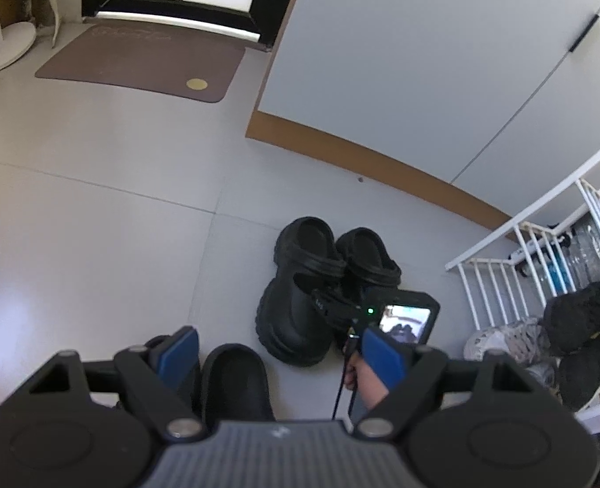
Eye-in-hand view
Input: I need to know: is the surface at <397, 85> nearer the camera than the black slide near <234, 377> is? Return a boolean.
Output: False
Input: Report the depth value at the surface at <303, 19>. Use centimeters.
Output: The depth is 44.3 cm.
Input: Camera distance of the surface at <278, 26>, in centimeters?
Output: About 86.6 cm.
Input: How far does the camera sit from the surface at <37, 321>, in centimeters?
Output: Somewhere near 35.9 cm.
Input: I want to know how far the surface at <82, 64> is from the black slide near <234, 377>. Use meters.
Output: It comes to 0.896 m.
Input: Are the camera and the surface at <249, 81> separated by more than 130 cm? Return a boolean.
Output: False
